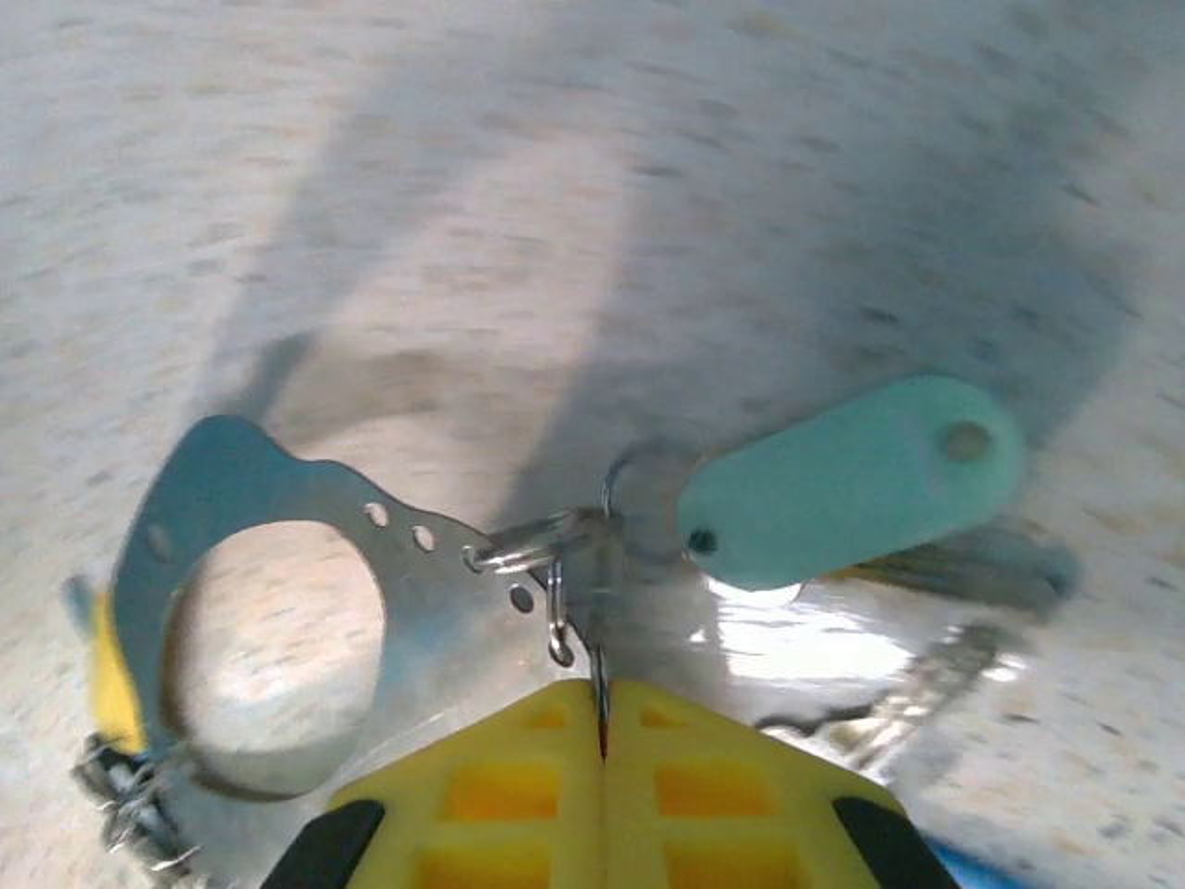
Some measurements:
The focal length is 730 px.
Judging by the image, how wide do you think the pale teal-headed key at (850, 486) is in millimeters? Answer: It measures about 22 mm.
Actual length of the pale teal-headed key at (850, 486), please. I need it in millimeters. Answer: I'd say 49 mm.
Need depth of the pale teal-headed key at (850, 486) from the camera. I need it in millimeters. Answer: Roughly 100 mm.
